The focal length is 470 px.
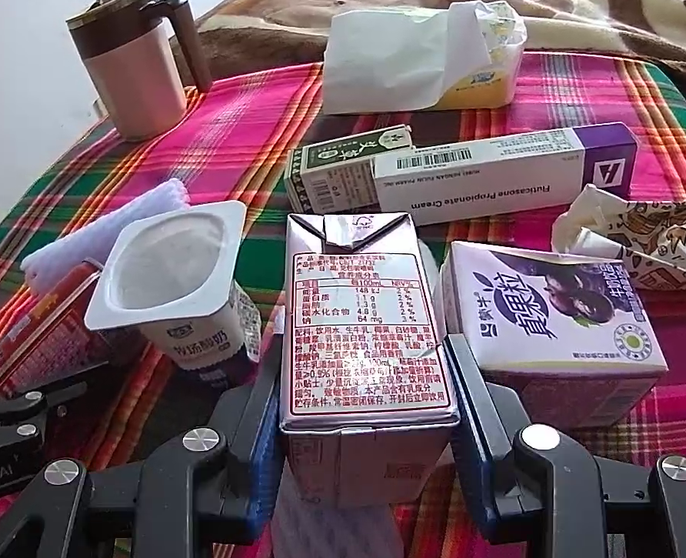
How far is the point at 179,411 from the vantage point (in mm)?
192

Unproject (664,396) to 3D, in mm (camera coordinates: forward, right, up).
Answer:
(145, 119, -47)

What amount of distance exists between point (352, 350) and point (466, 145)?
151 millimetres

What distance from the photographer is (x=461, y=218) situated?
0.229 m

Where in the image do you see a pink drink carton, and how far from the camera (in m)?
(366, 337), 0.103 m

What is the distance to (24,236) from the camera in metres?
0.323

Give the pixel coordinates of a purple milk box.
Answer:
(557, 330)

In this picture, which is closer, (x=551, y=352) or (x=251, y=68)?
(x=551, y=352)

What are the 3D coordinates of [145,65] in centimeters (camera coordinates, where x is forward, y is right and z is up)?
(35.2, -17.2, 17.9)

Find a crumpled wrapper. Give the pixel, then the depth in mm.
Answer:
(650,238), 172 mm

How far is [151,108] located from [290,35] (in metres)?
0.276

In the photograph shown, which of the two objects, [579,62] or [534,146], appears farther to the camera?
[579,62]

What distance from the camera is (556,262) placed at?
0.480ft

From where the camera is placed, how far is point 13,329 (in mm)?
173

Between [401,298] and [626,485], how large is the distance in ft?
0.216

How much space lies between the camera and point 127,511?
0.067 metres

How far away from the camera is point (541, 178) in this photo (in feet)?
0.681

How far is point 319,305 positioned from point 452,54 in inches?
8.86

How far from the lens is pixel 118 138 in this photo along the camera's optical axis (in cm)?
41.4

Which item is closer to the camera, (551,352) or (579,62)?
(551,352)
